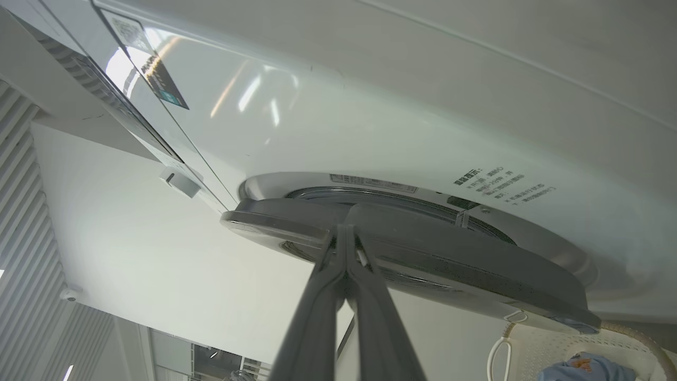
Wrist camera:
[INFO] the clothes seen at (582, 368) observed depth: 38.1 centimetres
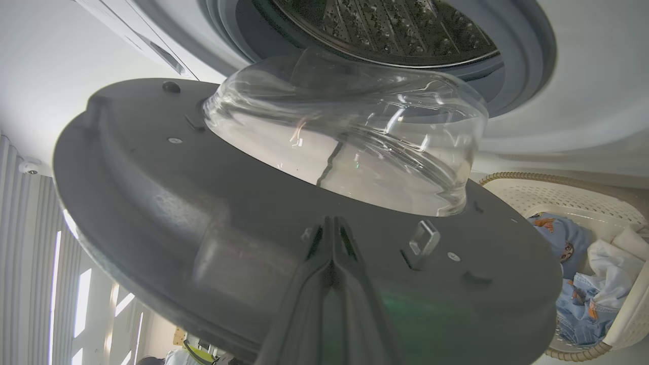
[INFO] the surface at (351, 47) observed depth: 41.9 centimetres
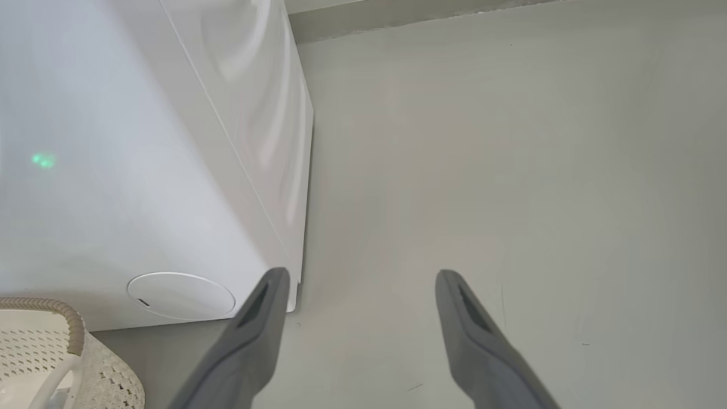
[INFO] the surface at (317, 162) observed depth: 59.4 centimetres
